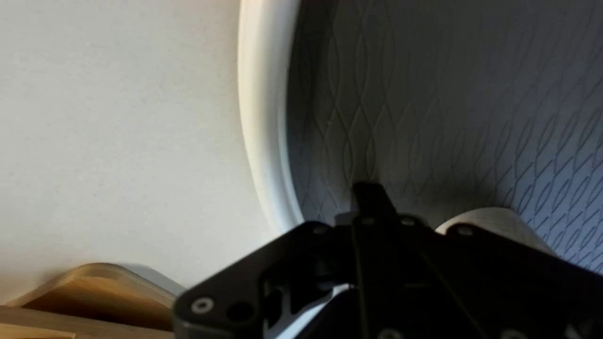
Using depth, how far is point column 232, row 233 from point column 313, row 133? Around 9.9cm.
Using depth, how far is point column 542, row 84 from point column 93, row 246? Around 26.0cm.
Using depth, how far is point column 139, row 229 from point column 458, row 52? Around 19.3cm.
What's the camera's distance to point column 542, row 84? Around 15.8cm.
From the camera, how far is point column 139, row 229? Around 20.7cm.
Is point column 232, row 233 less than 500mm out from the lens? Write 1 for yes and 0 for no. 1
